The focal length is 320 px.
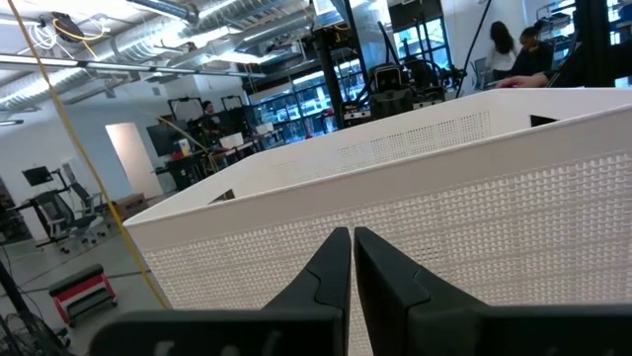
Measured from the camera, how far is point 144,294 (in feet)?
8.45

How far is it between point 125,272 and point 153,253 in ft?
11.21

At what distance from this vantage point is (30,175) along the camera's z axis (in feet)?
15.22

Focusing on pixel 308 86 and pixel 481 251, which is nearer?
pixel 481 251

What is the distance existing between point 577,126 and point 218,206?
21.9 cm

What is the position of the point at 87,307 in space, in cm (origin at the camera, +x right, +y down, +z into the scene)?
(-179.5, 97.6, 245.7)

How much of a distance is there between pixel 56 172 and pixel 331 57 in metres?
5.48

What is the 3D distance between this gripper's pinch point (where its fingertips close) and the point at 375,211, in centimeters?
9.7

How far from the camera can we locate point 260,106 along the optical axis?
5413mm

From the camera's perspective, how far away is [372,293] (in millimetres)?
80

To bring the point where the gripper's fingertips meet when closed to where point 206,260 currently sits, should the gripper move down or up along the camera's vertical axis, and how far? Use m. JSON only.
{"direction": "down", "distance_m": 0.041}

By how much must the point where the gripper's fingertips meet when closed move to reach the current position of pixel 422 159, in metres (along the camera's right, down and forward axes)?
(0.051, -0.032, 0.078)

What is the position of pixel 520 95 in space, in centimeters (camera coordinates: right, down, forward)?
(22.8, -9.7, 35.8)

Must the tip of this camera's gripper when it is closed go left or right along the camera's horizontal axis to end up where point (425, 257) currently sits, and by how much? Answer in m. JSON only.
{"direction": "right", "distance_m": 0.059}

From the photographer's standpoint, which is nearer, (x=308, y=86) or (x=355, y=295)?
(x=355, y=295)

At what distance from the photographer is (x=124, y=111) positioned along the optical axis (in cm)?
540.7

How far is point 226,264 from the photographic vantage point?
0.24 meters

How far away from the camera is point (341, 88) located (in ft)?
4.37

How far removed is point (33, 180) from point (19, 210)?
45.4 centimetres

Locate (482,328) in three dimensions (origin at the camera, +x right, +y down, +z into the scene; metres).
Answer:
(0.018, 0.017, 0.036)

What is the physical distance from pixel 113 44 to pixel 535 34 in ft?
16.83

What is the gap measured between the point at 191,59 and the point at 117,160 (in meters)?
2.09

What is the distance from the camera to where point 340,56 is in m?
1.28

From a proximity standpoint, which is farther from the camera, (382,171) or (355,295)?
(382,171)

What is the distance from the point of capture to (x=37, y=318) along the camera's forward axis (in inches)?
65.83

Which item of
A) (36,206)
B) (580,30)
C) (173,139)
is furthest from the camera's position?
(36,206)

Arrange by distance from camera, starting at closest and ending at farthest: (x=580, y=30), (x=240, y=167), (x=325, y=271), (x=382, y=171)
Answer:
(x=325, y=271) → (x=382, y=171) → (x=240, y=167) → (x=580, y=30)
